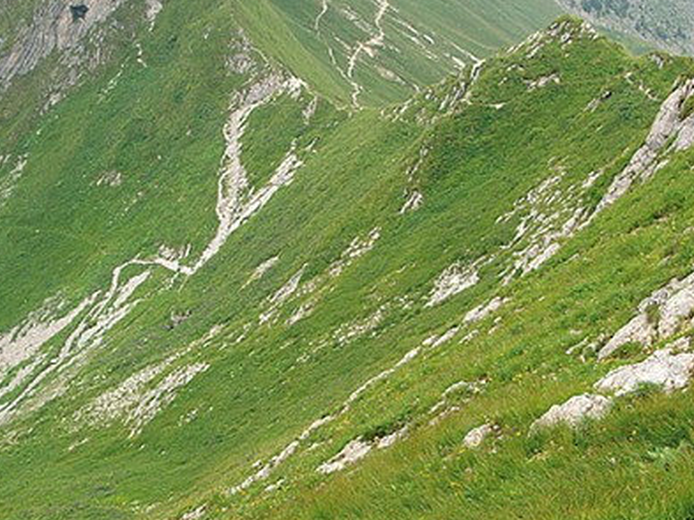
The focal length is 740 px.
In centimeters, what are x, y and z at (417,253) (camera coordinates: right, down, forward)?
(480, -36, 4887)

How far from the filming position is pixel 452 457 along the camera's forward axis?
47.5 ft

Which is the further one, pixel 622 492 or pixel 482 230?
pixel 482 230

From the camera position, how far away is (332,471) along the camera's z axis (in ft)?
71.1

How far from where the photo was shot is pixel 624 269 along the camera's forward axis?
2263 centimetres

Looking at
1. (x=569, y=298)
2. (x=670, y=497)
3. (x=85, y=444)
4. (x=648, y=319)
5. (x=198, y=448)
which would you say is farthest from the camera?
(x=85, y=444)

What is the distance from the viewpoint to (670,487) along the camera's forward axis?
909cm

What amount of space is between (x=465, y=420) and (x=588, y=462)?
196 inches

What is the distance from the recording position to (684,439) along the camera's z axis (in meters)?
10.3

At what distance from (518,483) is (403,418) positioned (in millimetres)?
9911

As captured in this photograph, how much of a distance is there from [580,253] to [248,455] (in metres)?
20.8

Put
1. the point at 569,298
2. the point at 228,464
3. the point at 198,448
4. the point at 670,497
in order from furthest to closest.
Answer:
1. the point at 198,448
2. the point at 228,464
3. the point at 569,298
4. the point at 670,497

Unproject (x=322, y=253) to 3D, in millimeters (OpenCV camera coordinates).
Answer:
(-1810, -410, 60283)

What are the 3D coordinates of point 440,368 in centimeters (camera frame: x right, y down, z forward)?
(339, 391, 2598)

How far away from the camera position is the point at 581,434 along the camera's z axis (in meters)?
12.1

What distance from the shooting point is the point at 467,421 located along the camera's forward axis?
15.8 meters

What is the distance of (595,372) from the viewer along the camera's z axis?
15.9 meters

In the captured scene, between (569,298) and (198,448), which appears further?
(198,448)

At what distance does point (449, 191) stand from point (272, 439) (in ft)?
75.4

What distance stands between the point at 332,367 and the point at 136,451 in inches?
736

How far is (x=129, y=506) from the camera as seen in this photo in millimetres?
46434

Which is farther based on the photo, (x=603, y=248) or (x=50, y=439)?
(x=50, y=439)

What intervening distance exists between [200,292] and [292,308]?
71.4 ft
